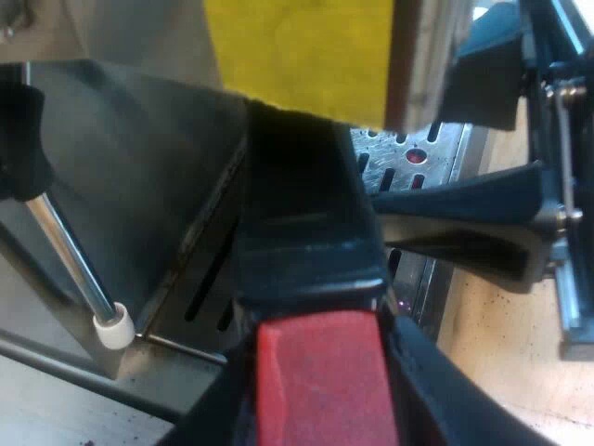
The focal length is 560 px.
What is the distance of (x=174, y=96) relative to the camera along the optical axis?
247mm

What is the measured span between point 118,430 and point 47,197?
4.66 inches

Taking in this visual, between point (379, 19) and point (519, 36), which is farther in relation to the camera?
point (519, 36)

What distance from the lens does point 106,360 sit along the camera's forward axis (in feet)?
0.778

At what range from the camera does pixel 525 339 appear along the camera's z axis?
297 millimetres

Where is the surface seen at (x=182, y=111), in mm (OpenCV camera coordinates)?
(-55, -57, 256)

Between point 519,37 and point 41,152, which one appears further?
point 519,37

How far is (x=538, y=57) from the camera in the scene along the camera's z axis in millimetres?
205

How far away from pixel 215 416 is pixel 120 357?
0.177 meters

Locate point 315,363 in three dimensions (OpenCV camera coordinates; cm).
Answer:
(0.2, 2.0, 8.7)

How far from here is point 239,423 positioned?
0.085 metres

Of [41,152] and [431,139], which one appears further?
[431,139]

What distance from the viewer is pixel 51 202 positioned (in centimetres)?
15.6

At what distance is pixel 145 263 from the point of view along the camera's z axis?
252mm

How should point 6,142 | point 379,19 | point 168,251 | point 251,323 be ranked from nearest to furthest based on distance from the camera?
1. point 379,19
2. point 251,323
3. point 6,142
4. point 168,251

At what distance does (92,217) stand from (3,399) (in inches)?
3.70

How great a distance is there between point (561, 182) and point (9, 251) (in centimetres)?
16.9

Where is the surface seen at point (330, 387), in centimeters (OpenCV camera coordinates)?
(0.4, 2.3, 8.6)

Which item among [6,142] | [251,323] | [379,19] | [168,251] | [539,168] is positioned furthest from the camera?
[168,251]

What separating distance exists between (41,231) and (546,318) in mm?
249

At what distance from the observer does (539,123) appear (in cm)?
19.1

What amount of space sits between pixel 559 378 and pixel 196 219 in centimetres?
19.9

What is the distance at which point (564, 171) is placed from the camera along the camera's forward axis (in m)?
0.172
